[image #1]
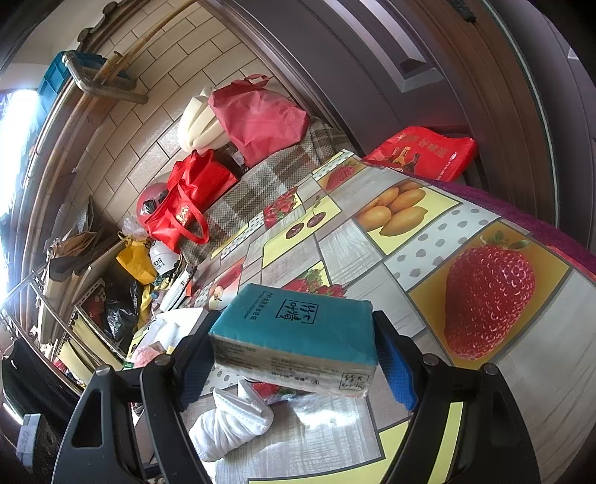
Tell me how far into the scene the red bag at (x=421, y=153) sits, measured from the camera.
Roughly 19.8 in from the viewpoint.

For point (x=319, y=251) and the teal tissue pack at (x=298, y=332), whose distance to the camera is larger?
Point (x=319, y=251) lies farther out.

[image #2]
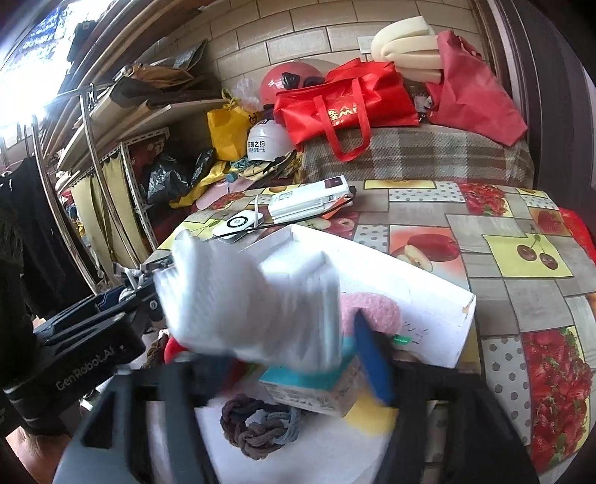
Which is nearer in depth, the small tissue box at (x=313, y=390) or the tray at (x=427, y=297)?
The small tissue box is nearer the lens.

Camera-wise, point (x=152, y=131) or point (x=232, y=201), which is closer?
Point (x=232, y=201).

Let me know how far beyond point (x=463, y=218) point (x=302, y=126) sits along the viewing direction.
Roughly 10.2 in.

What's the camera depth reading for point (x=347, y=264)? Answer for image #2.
9.9 in.

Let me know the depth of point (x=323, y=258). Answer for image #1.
Somewhere near 11.0 in.

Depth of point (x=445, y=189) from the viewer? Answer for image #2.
Depth: 15.1 in.

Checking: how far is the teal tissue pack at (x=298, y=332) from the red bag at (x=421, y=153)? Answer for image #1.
My estimate is 23.9 in.

